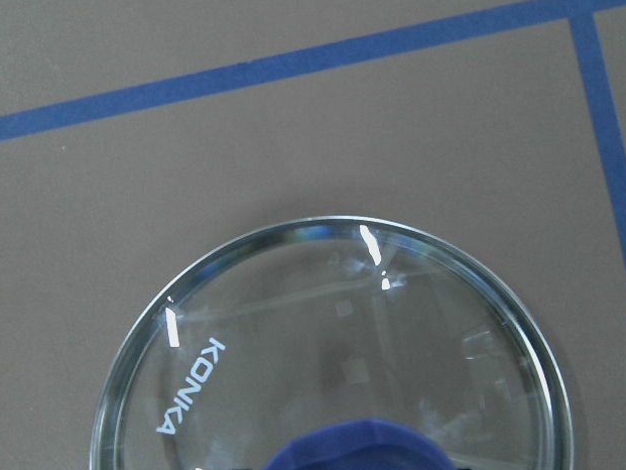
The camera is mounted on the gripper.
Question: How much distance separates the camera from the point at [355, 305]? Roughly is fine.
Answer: 18 cm

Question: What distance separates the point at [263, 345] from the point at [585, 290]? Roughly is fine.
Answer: 13 cm

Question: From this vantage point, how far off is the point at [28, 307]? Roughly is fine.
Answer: 19 cm

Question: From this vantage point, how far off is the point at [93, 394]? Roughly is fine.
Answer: 19 cm

